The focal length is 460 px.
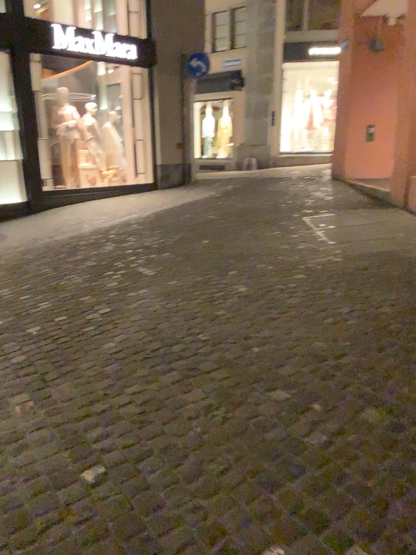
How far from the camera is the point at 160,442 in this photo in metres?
2.00

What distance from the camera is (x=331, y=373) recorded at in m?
2.39

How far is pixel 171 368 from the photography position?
2.61 meters

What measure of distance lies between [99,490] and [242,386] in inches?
34.8

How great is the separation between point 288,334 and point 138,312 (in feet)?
3.91

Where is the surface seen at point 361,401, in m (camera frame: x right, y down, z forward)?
(0.72, 0.60, 2.14)

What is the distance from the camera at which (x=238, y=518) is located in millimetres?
1580

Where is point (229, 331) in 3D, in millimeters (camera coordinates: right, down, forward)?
(147, 394, 2996)

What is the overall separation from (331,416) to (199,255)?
2.93 meters

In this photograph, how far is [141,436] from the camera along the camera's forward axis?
206 cm

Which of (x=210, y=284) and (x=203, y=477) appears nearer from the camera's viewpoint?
(x=203, y=477)

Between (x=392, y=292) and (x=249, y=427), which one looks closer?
(x=249, y=427)

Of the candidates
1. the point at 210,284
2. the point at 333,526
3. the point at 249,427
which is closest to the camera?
the point at 333,526

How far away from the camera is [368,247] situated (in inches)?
179

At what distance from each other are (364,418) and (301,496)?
54 centimetres

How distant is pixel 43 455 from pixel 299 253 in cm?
315

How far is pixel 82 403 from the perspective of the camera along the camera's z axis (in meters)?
2.35

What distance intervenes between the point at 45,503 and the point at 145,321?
1667mm

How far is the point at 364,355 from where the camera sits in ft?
8.30

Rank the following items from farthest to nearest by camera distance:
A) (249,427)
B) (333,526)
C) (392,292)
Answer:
(392,292) > (249,427) > (333,526)

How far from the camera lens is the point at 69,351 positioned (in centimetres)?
296

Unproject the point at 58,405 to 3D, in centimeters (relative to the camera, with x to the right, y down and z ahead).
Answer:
(-76, 69, 236)

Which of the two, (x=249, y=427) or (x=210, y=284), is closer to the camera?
(x=249, y=427)
